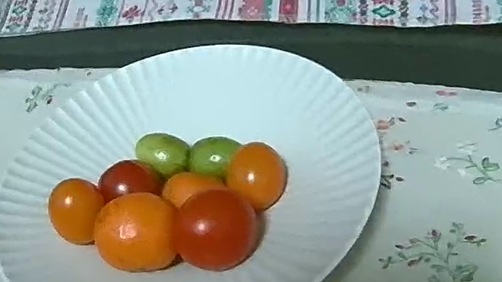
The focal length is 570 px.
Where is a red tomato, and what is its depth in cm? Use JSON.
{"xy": [217, 223], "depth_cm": 26.3}
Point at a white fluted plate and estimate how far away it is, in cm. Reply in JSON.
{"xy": [281, 99], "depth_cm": 33.9}
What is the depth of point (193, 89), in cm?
36.5
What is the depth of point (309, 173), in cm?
30.3
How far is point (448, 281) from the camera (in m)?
0.267
